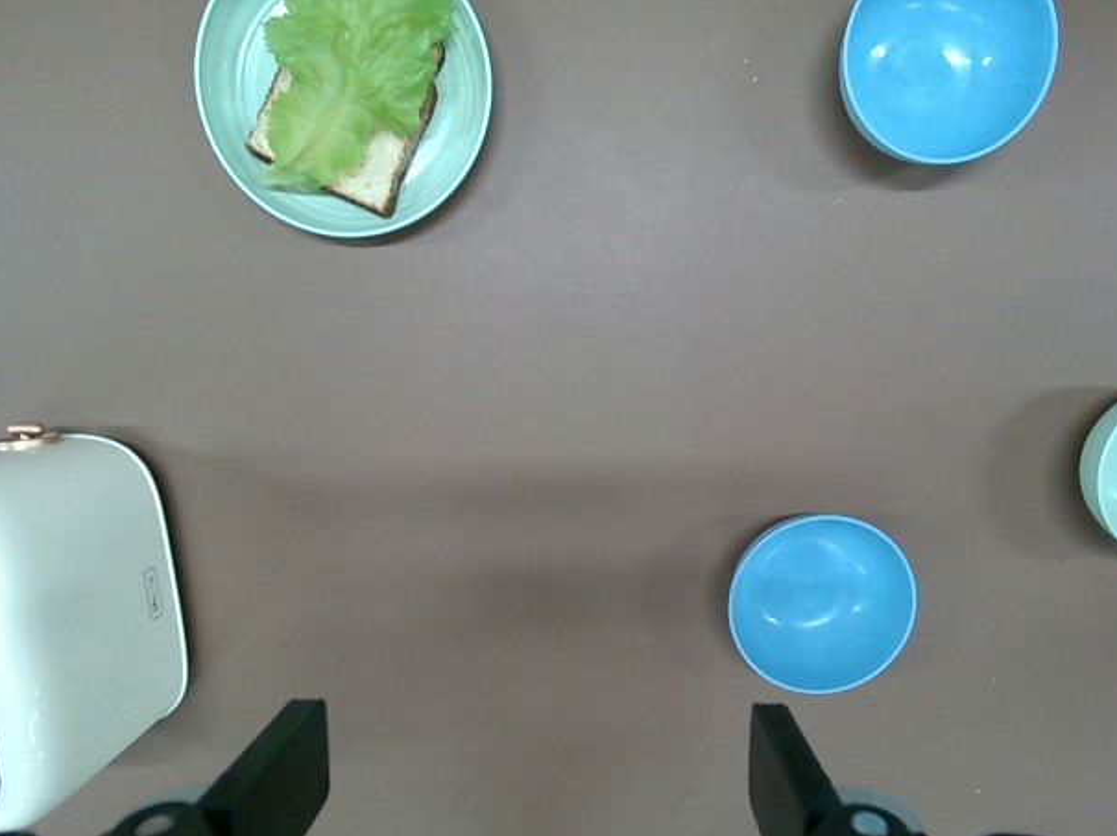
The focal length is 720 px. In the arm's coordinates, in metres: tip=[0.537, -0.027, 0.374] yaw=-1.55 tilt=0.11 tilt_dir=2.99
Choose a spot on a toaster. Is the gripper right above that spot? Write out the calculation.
Toaster: at (87, 621)
Spot straight below the gripper: (582, 433)
Error right in the image ≈ -0.313 m
Error up in the image ≈ -0.096 m
Image right, in the arm's axes = (cos(yaw), sin(yaw)) = (cos(-1.55), sin(-1.55)) = (0.021, -1.000)
Image up, in the arm's axes = (-sin(yaw), cos(yaw)) = (1.000, 0.021)
Move = error right × image right + error up × image up = -0.313 × (0.021, -1.000) + (-0.096) × (1.000, 0.021) = (-0.103, 0.311) m
New position = tip + move = (0.537, -0.027) + (-0.103, 0.311) = (0.434, 0.284) m
Distance to move = √((-0.103)² + 0.311²) = 0.328 m
Lined up (within 0.02 m)? 0.328 ≥ 0.02, so no
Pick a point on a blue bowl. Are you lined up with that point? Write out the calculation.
Blue bowl: at (826, 589)
Spot straight below the gripper: (582, 433)
Error right in the image ≈ 0.185 m
Error up in the image ≈ -0.124 m
Image right, in the arm's axes = (cos(yaw), sin(yaw)) = (cos(-1.55), sin(-1.55)) = (0.021, -1.000)
Image up, in the arm's axes = (-sin(yaw), cos(yaw)) = (1.000, 0.021)
Move = error right × image right + error up × image up = 0.185 × (0.021, -1.000) + (-0.124) × (1.000, 0.021) = (-0.120, -0.188) m
New position = tip + move = (0.537, -0.027) + (-0.120, -0.188) = (0.417, -0.215) m
Distance to move = √((-0.120)² + (-0.188)²) = 0.223 m
Lined up (within 0.02 m)? 0.223 ≥ 0.02, so no
